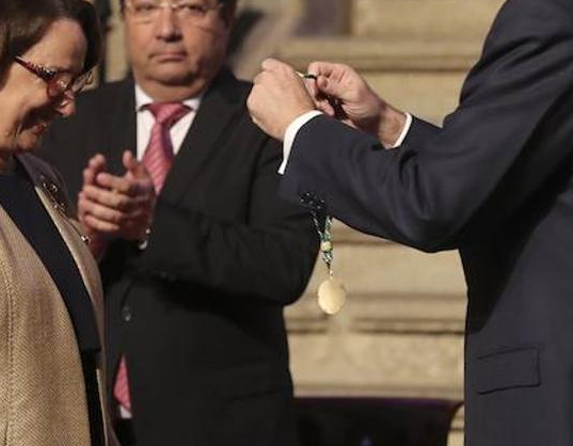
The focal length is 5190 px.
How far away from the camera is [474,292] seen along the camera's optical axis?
5.53 meters

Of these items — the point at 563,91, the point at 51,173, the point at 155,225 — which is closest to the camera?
the point at 563,91

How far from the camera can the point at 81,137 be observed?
324 inches

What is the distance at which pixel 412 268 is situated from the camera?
11.6 metres

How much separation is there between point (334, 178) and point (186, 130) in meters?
2.66

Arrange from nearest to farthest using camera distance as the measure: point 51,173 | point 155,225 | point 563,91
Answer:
point 563,91, point 51,173, point 155,225

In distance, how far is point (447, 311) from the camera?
11.1m

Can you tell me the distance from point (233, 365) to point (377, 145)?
237cm

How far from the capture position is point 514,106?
530 cm

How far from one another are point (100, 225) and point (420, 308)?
3.73m

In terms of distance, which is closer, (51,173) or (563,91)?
(563,91)

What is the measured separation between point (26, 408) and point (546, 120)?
0.76 m

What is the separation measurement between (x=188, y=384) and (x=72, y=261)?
178 centimetres

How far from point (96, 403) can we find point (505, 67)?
2.99ft

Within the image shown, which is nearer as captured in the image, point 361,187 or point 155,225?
point 361,187

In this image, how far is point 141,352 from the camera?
7845 mm

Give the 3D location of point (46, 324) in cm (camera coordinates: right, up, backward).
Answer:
(-27, -11, -577)

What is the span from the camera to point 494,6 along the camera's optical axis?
1281cm

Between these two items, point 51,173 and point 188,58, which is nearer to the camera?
point 51,173

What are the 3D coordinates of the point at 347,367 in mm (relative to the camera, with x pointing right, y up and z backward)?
(132, -314, -11266)

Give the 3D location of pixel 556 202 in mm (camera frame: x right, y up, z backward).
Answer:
(281, 22, -5398)

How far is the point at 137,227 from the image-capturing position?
24.5 feet

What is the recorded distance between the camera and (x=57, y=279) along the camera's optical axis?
5931 millimetres
